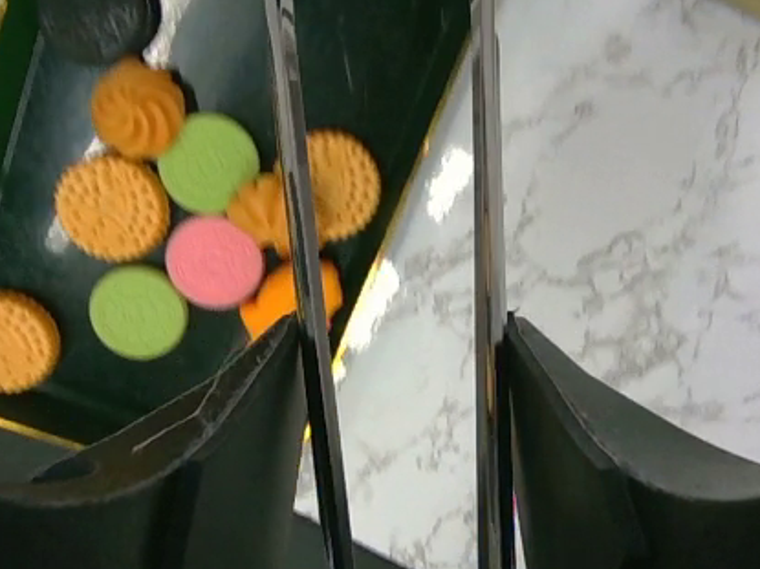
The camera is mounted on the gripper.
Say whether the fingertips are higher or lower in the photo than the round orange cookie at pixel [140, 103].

Lower

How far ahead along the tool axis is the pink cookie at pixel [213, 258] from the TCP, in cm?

12.2

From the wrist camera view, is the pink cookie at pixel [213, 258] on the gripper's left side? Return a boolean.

True

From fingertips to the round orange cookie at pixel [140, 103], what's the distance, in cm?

19.8

